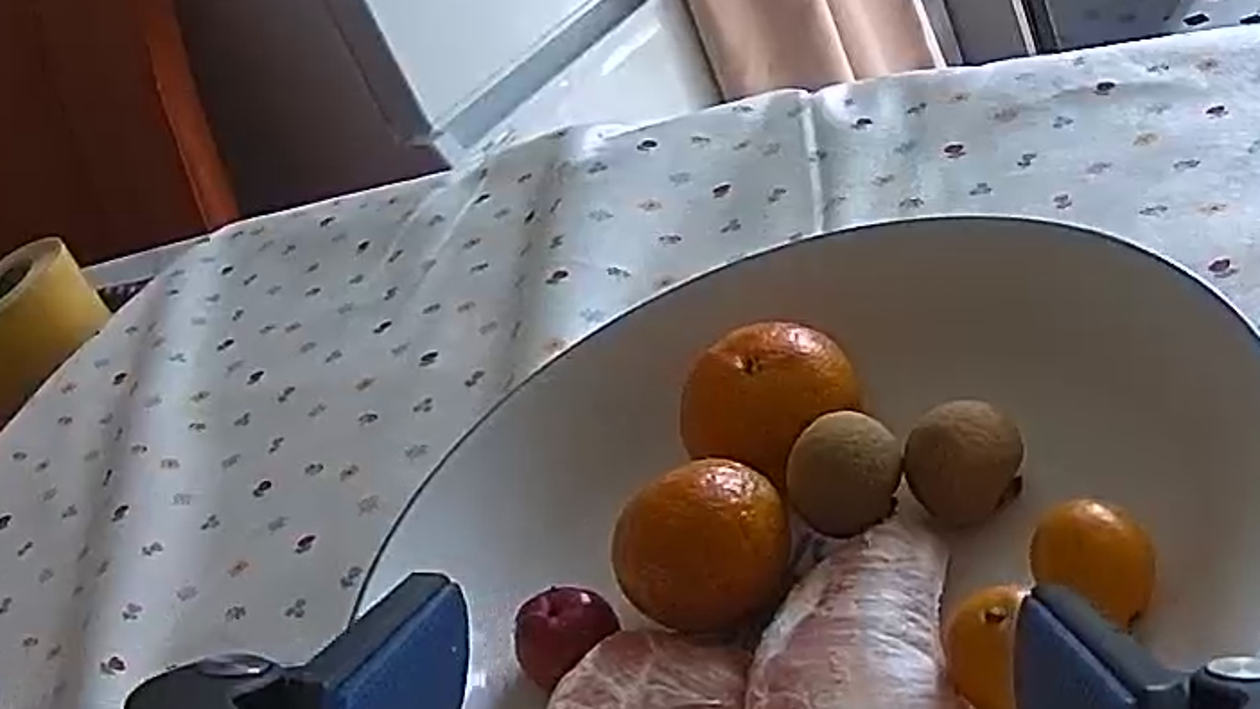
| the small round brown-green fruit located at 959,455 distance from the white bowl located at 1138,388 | 0.04 m |
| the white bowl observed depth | 0.28 m |
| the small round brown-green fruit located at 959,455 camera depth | 0.28 m |
